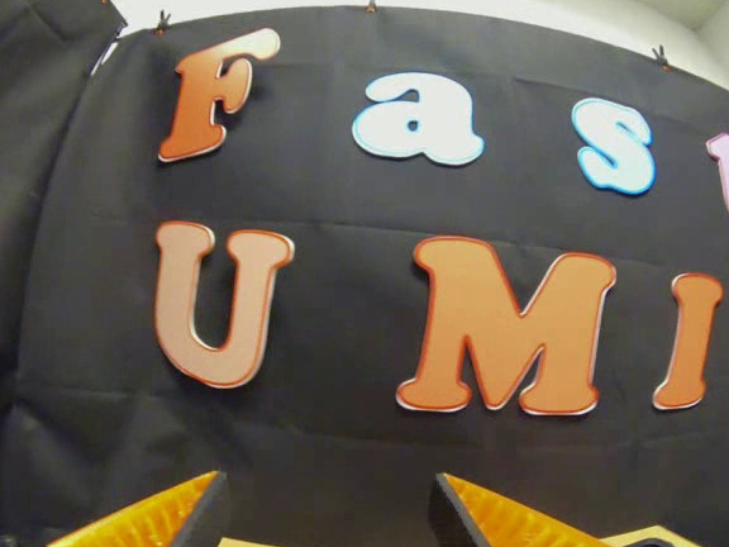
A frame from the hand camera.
Please tell me the depth of the spot at pixel (x=208, y=242) as seen from the camera. Give it in centimetres. Roughly is fine.
69 cm

I'd like the distance from the camera to the spot at pixel (x=406, y=33). Give it in centimetres. Roughly is fine.
78 cm

From this vantage point, how far off is the spot at pixel (x=84, y=56), in centimetres? Roughly is fine.
79 cm

I'd like the distance from the camera to the spot at pixel (x=656, y=437). Give it in centimetres. Roughly is fine.
56 cm

I'm trying to figure out if the spot at pixel (x=303, y=141) or the spot at pixel (x=289, y=413) is closer to the camera. Which?
The spot at pixel (x=289, y=413)

how far is the spot at pixel (x=84, y=56) from the spot at pixel (x=289, y=413) in real life
Give it in centimetres. Roughly is fine.
121 cm

depth of the spot at pixel (x=598, y=239)
Give it in centimetres. Roughly is fine.
63 cm

